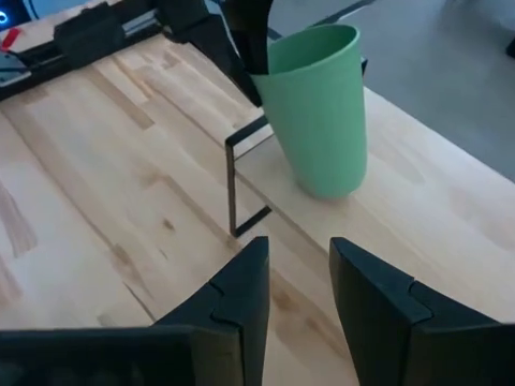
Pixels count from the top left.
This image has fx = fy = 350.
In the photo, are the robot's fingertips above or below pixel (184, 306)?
Above.

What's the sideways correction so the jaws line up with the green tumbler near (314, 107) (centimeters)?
1.6 centimeters to the right.

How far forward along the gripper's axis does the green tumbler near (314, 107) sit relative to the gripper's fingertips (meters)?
Around 0.150 meters.

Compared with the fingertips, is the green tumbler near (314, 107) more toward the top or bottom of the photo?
Top.

